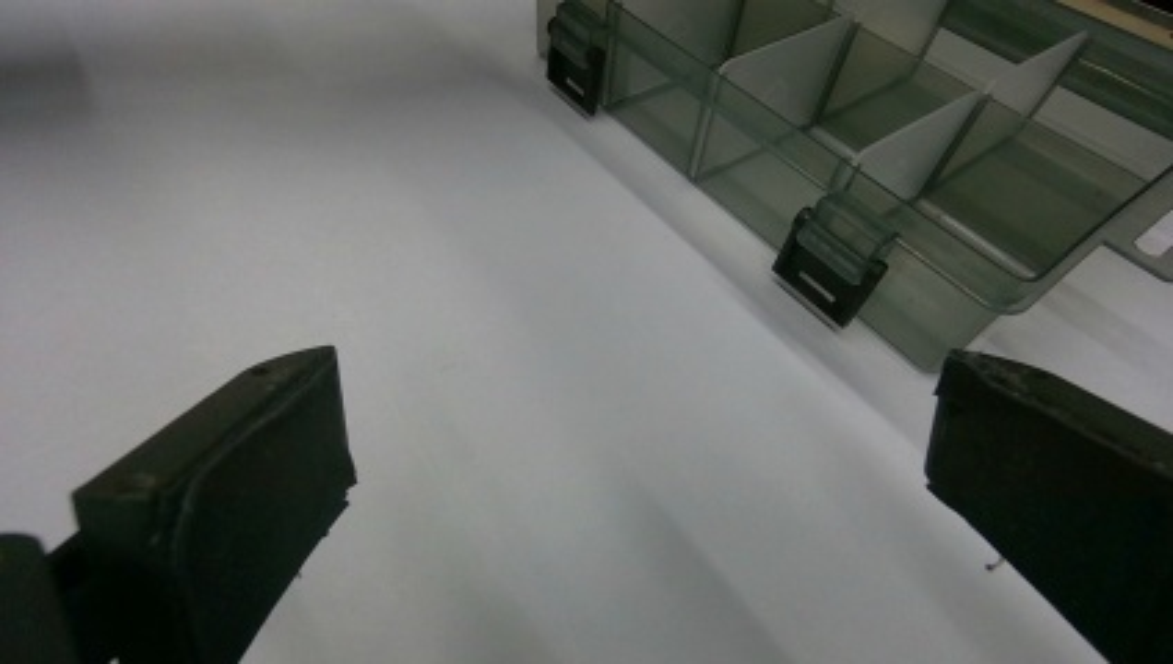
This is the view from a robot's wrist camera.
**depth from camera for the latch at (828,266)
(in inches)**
6.4 inches

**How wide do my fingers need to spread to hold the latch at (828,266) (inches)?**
1.0 inches

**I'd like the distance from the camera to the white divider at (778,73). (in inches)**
7.5 inches

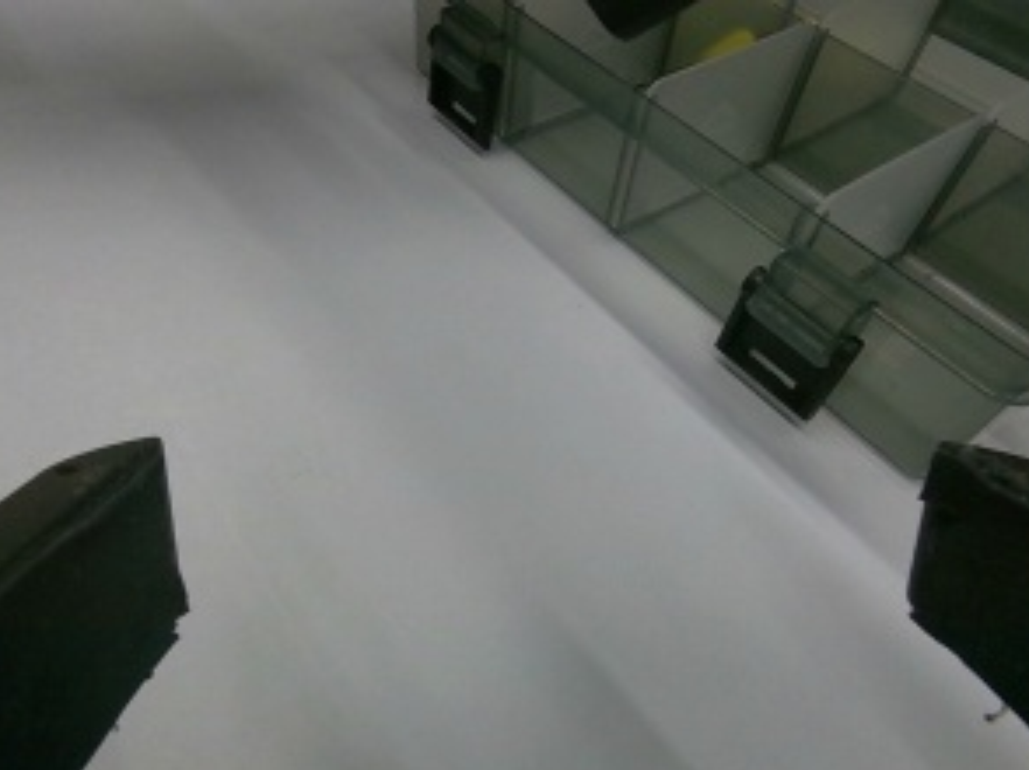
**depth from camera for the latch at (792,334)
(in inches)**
6.1 inches

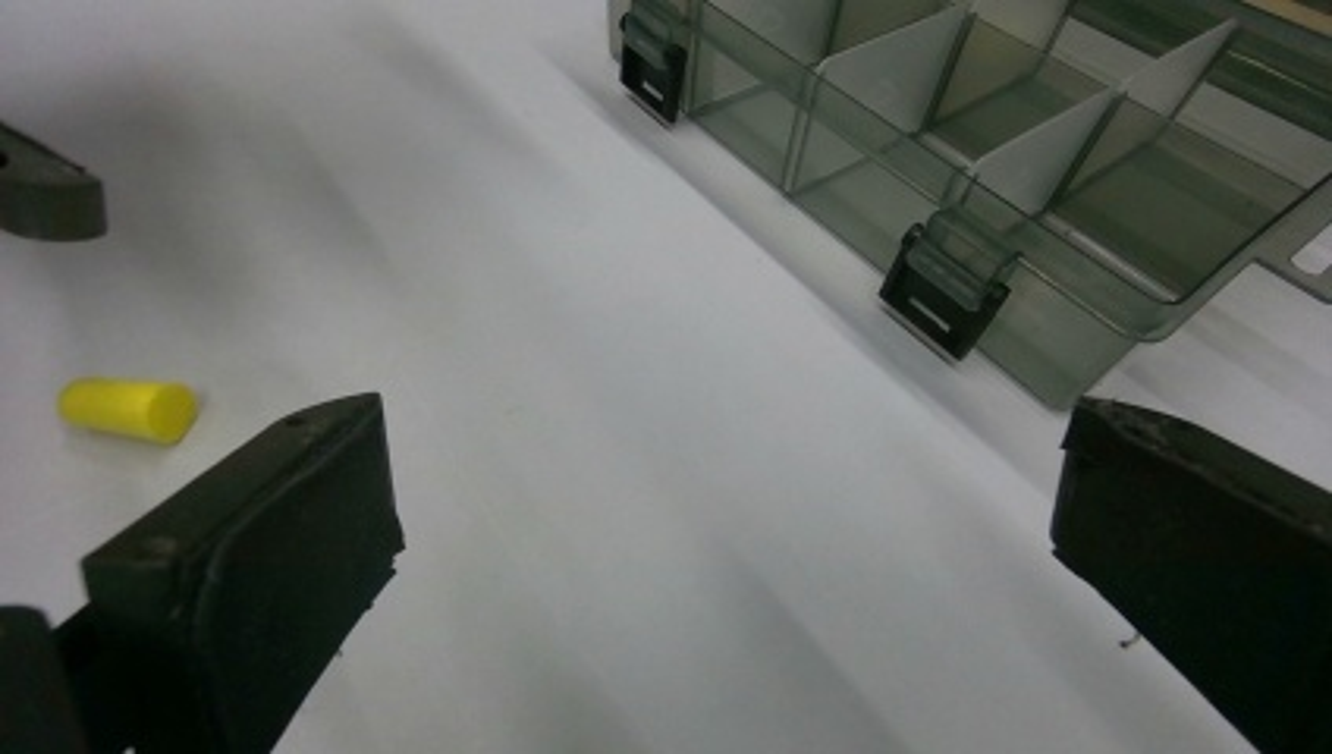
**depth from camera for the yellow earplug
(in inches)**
5.5 inches

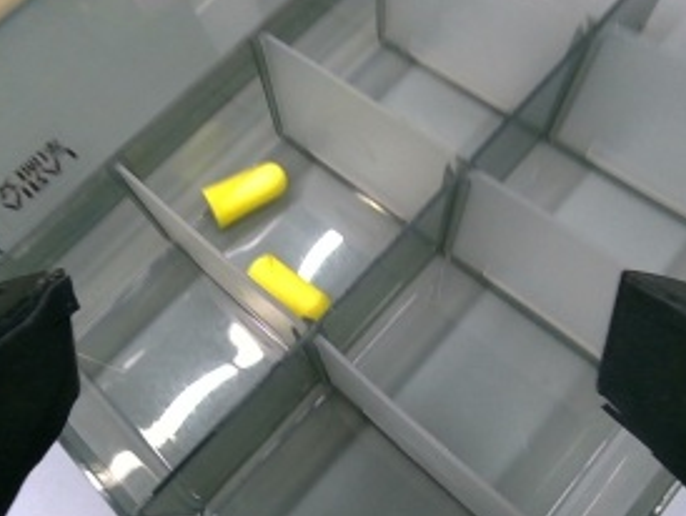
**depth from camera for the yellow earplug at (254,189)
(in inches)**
6.2 inches

